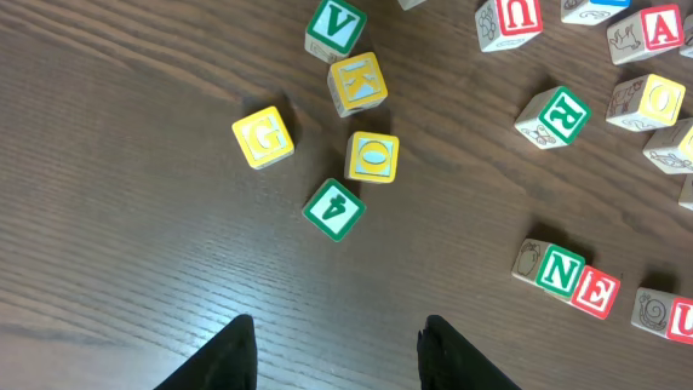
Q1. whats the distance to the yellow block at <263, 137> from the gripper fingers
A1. 170 millimetres.

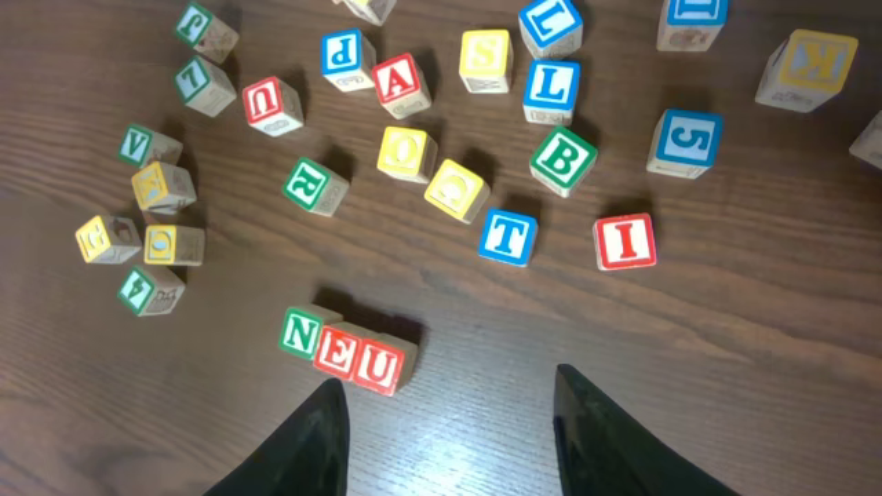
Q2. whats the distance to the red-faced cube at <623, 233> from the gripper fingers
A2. 197 millimetres.

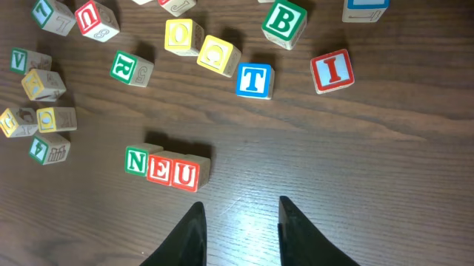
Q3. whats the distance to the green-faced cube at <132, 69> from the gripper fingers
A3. 220 millimetres.

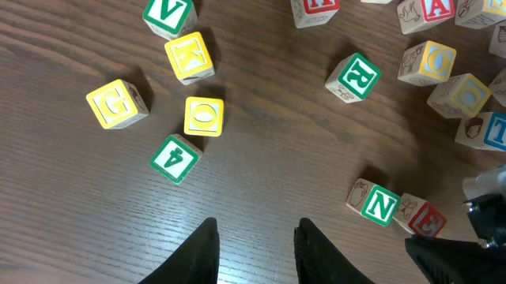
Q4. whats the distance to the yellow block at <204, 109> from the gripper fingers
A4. 130 millimetres.

